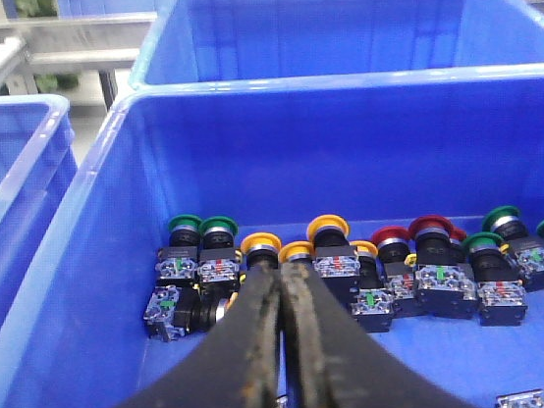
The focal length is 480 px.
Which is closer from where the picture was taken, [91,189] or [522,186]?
[91,189]

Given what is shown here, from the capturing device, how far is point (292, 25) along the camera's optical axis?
689 millimetres

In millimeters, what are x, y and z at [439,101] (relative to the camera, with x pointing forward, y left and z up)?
(415, -145, 89)

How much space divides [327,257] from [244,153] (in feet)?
0.41

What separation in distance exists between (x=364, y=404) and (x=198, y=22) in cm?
69.8

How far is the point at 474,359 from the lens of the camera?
38.8 cm

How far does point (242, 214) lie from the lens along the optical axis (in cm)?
49.4

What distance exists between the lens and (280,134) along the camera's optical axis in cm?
43.3

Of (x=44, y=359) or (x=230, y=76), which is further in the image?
(x=230, y=76)

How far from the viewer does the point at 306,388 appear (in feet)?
0.24

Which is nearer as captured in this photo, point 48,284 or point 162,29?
point 48,284

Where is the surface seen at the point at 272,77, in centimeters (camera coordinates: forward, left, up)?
(73.9, -0.1, 19.5)

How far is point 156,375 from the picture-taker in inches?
15.17

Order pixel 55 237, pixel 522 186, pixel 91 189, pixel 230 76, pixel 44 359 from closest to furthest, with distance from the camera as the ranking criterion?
pixel 44 359 < pixel 55 237 < pixel 91 189 < pixel 522 186 < pixel 230 76

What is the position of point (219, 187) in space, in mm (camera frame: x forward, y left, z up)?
(471, 51, 16)

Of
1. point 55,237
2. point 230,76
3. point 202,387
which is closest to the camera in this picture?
point 202,387

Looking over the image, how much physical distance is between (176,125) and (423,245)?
0.785ft

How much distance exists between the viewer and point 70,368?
27.2 cm

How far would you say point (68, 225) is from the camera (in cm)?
28.7

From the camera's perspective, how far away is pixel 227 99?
0.41m

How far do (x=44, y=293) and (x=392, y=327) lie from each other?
281mm

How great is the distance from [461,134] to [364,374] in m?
0.41

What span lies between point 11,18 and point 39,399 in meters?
1.16
